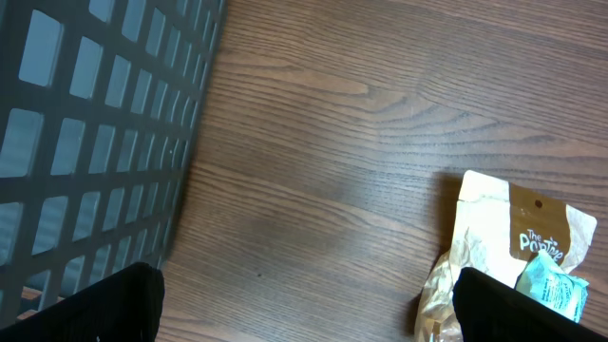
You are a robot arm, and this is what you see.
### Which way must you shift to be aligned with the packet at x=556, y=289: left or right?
The packet at x=556, y=289 lies to the gripper's right.

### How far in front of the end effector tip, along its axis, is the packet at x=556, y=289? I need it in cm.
Only counting the approach direction, the packet at x=556, y=289 is forward of the fingertip plane by 10.2 cm.

